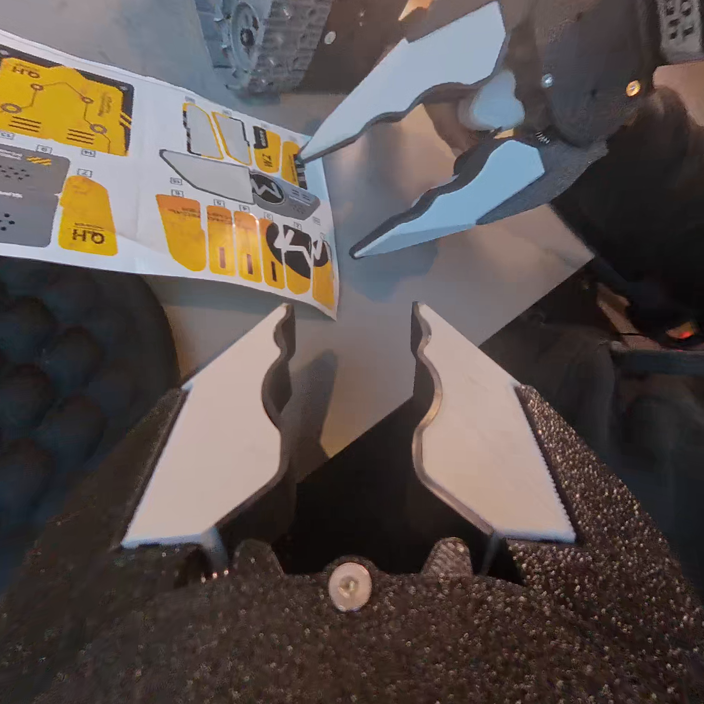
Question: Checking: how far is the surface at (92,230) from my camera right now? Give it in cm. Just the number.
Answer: 13.3

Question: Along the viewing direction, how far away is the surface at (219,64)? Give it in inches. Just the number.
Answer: 8.6

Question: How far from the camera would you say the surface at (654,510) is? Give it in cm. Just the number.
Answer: 14.0

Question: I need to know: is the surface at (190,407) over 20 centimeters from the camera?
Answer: no

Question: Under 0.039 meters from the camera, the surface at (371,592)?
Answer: no

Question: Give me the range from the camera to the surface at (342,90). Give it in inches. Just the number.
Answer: 10.5

